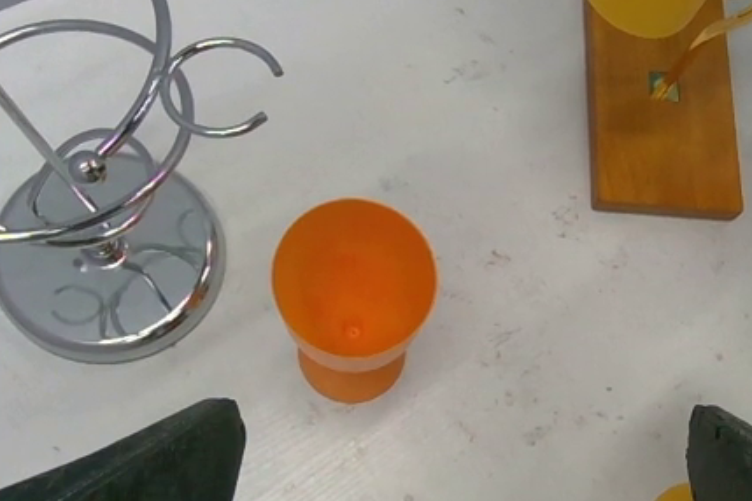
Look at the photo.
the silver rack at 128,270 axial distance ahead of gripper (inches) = 10.5
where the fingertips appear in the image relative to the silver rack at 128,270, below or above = below
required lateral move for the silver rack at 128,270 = left
